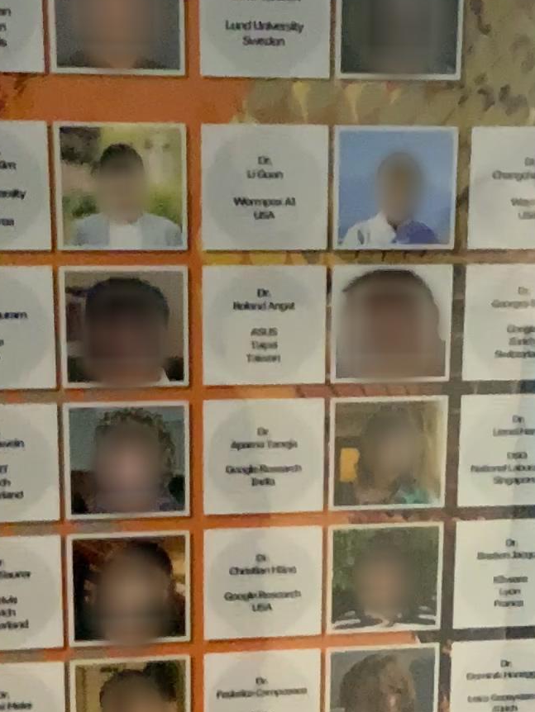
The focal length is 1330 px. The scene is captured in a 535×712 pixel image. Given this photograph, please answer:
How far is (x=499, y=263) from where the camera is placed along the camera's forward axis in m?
0.76

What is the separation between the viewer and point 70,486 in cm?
78

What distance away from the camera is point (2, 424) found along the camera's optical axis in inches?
30.4

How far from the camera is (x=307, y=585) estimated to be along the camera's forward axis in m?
0.81

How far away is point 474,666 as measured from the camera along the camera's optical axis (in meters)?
0.83

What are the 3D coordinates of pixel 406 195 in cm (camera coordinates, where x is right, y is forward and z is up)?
(8, 75, 9)

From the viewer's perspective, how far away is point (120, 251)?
29.4 inches

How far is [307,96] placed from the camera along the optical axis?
73cm

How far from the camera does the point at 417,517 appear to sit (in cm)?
80

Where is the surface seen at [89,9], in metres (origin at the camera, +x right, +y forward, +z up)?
(-0.09, 0.71, 0.18)

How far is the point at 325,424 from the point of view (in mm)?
780
